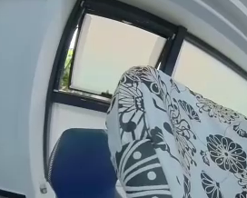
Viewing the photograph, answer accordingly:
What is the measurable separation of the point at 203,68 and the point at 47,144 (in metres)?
1.523

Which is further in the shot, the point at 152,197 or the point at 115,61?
the point at 115,61

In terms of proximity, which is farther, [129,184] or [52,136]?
[52,136]

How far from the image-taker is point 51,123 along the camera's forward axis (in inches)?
46.22

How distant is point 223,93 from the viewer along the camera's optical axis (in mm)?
1209

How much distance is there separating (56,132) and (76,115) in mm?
226

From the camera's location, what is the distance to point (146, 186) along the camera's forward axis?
74mm

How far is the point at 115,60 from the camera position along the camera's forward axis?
4.250ft

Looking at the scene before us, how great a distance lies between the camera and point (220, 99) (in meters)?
1.215

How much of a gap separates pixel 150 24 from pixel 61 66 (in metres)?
0.769

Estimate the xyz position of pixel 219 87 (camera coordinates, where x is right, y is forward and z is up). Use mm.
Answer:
(946, 1199, 169)

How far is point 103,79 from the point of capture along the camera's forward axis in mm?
1331

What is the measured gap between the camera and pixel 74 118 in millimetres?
1182

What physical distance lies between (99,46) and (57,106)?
59.7cm

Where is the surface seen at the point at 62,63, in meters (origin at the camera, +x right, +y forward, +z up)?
(-0.466, 1.105, 0.279)

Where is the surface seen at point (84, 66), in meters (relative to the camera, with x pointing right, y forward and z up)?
(-0.341, 1.298, 0.285)

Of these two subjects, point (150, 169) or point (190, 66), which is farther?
point (190, 66)

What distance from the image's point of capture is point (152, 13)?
111.4 cm

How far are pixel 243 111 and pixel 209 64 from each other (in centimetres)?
76.7

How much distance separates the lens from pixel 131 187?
0.078 metres

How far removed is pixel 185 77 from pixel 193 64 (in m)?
0.143
